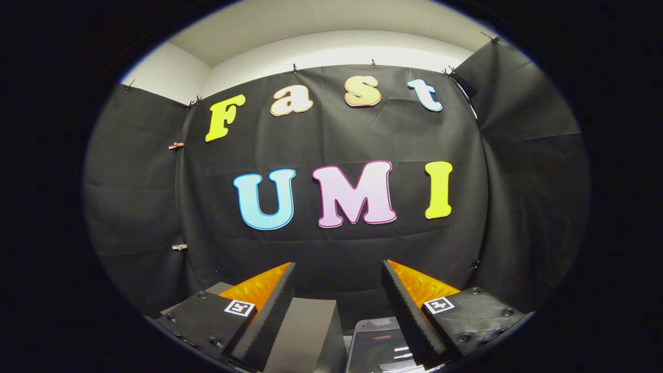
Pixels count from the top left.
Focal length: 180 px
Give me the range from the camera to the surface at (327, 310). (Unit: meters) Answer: approx. 0.290 m
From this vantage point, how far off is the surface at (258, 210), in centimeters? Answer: approx. 77.5 cm
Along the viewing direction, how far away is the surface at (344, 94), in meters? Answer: approx. 0.797 m
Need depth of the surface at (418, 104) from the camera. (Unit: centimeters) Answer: approx. 77.3 cm
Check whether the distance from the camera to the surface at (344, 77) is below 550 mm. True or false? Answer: false
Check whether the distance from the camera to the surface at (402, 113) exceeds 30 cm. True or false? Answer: true
